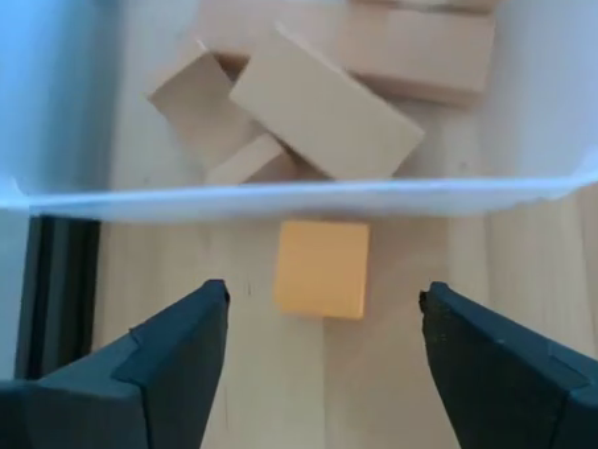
Query: Give the 3D distance separating the spot at pixel 61,173 and the spot at pixel 283,395. A rough figure will do.
Result: 12 cm.
Query: Give the 3D distance separating the spot at pixel 190,164 and the spot at pixel 21,65. A rough figure will do.
Result: 7 cm.
Query: Give the 3D distance separating the spot at pixel 283,115 and the spot at pixel 516,108. A rough figure will do.
Result: 9 cm.
Query: What is the depth value of the spot at pixel 21,65? A rough figure will do.
Result: 15 cm.
Query: Between the spot at pixel 516,108 and the spot at pixel 368,103, which is further from where the shot was taken?
Result: The spot at pixel 516,108.
Query: Now determine: the spot at pixel 190,164 or the spot at pixel 283,115, which is farther from the camera?
Result: The spot at pixel 190,164.
Query: depth from camera for the spot at pixel 61,173
A rough figure will do.
Result: 16 cm.
Query: What is the distance between the camera and the spot at pixel 283,395? A rough figure will do.
Result: 16 cm.
